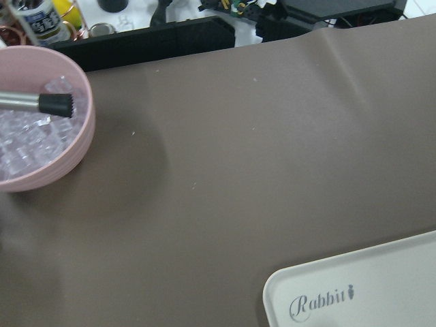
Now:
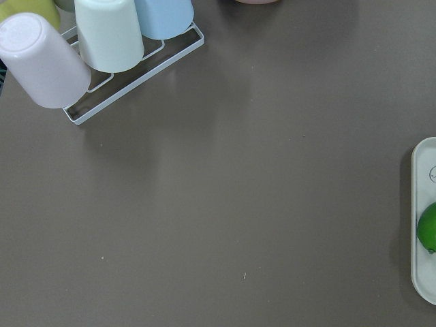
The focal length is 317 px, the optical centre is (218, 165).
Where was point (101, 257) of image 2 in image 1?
out of view
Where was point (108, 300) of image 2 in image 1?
out of view
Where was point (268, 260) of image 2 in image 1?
out of view
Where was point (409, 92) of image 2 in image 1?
[241, 221]
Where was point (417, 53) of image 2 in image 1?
[237, 175]
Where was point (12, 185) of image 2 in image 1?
out of view
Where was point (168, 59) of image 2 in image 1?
out of view
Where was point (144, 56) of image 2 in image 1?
out of view
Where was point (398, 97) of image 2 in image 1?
[231, 231]
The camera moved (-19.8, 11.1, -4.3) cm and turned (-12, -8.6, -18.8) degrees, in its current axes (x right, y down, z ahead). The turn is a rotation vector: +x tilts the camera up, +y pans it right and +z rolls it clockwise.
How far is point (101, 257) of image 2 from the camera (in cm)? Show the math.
Same point in image 1: out of view, so can't triangulate
Depth ≈ 41.4 cm
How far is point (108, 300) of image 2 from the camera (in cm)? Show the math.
Same point in image 1: out of view, so can't triangulate
Depth ≈ 40.3 cm
